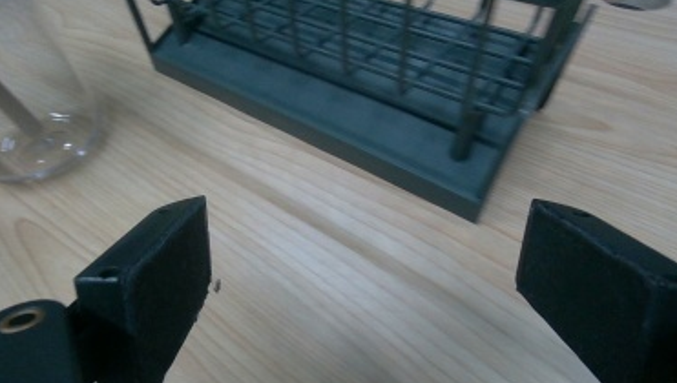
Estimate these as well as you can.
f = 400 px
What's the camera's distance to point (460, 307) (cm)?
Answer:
15.4 centimeters
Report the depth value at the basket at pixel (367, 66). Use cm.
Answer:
21.0 centimeters
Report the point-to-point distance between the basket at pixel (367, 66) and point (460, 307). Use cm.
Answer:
12.8 centimeters
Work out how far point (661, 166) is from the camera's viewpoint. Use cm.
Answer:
19.8 centimeters
